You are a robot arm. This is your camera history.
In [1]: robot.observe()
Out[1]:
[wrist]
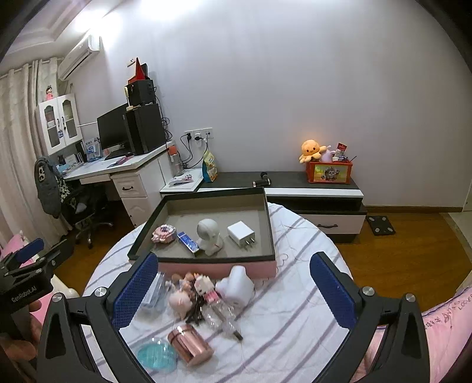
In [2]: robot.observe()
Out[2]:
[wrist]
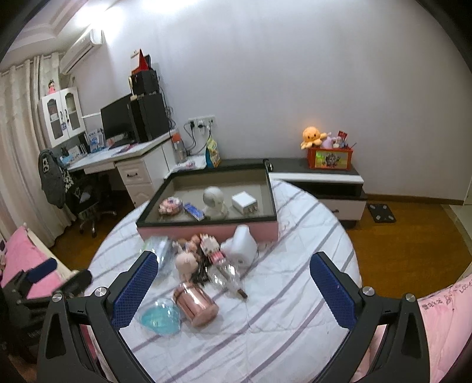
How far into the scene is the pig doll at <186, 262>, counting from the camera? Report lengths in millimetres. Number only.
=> 273
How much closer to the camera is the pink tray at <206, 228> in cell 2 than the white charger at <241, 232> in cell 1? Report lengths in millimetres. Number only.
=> 54
